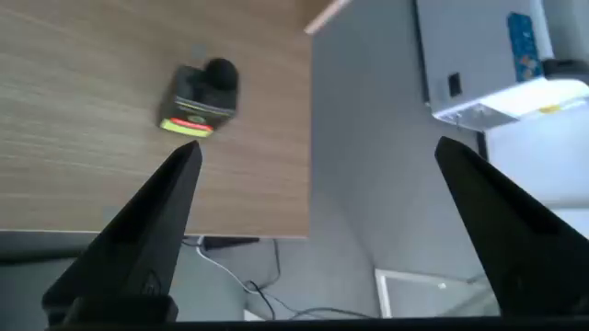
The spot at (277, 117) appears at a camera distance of 17.4 inches.
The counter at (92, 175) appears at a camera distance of 11.8 inches.
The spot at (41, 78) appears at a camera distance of 11.3 inches.
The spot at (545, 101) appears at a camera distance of 68.9 inches.
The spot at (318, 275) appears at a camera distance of 50.6 inches.
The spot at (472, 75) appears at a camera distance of 68.4 inches.
